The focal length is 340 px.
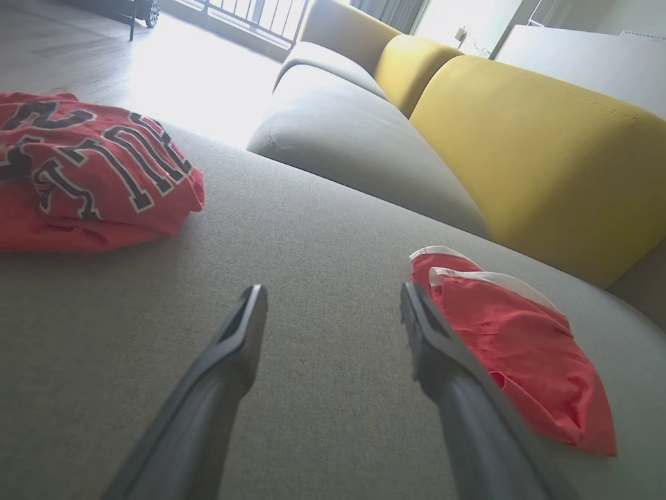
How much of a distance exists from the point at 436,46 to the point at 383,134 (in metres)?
0.897

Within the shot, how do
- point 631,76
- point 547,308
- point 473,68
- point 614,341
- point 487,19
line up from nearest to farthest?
point 547,308
point 614,341
point 631,76
point 473,68
point 487,19

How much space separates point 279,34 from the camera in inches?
108.40

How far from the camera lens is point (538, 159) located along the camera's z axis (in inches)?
29.08

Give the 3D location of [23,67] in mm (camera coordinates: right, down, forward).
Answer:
(-1059, -626, 1083)

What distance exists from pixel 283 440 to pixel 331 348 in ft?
0.228

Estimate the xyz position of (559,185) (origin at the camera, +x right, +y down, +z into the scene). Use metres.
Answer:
(0.455, -0.131, 0.677)

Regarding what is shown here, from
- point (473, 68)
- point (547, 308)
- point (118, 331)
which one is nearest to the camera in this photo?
point (118, 331)

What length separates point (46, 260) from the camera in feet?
0.673

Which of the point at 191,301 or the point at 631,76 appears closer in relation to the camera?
the point at 191,301

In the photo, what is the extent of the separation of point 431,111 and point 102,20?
1.861 meters

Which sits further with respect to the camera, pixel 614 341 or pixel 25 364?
pixel 614 341

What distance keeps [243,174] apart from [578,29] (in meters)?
1.699

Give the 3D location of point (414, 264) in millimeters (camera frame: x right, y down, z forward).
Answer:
(83, 15, 352)

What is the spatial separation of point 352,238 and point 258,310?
270 mm

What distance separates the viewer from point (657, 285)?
72.6 cm

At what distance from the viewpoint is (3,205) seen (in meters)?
0.198

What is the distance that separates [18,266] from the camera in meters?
0.196

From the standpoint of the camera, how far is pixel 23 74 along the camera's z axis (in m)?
1.053

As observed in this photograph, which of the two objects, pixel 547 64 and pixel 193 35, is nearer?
pixel 547 64

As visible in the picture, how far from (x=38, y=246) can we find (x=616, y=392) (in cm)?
50.6

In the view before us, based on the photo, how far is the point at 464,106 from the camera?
1086mm

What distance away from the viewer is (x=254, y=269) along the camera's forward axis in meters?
0.270
